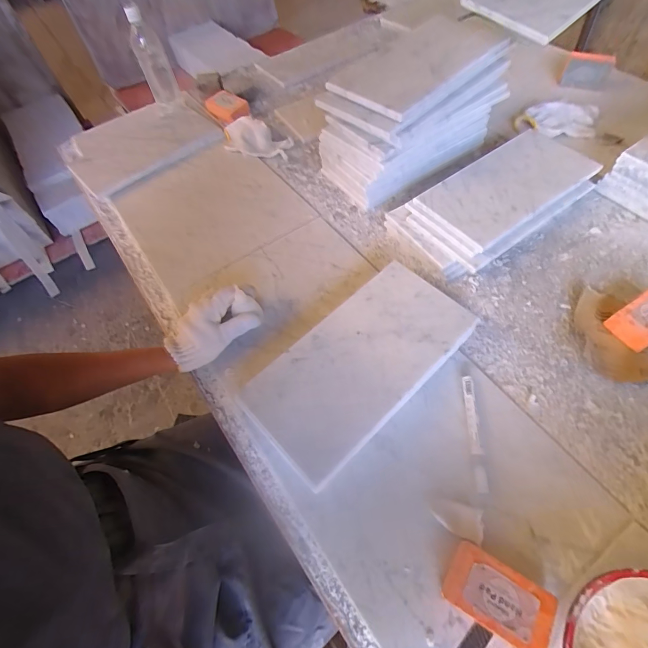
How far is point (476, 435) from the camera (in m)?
0.45
